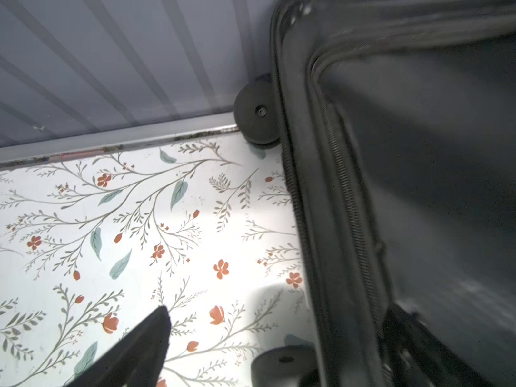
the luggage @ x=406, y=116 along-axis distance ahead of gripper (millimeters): 109
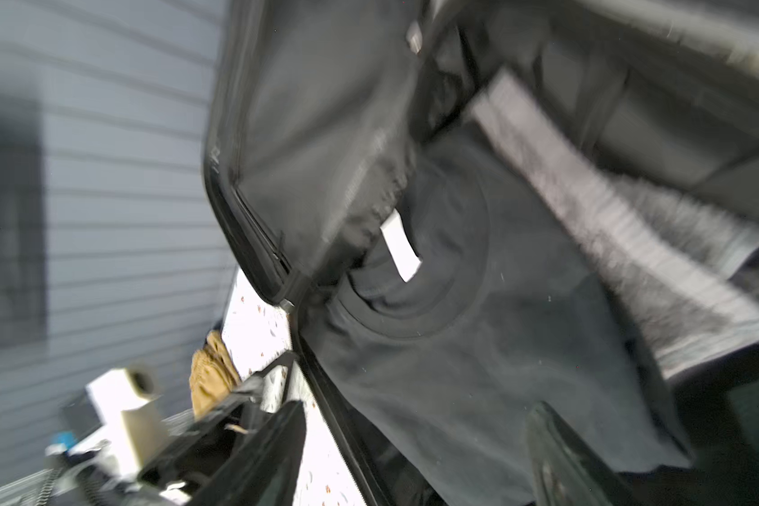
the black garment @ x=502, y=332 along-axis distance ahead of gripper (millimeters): 105
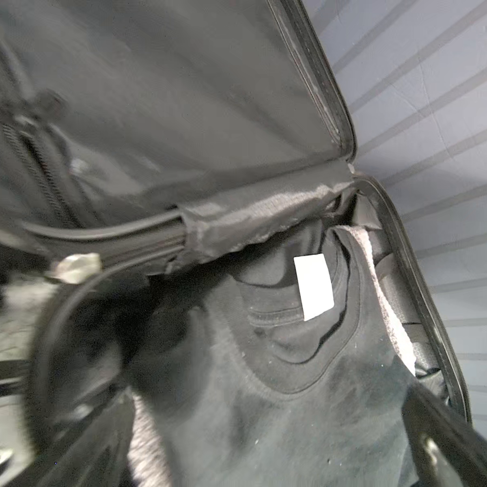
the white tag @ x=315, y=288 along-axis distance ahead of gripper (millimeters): 125
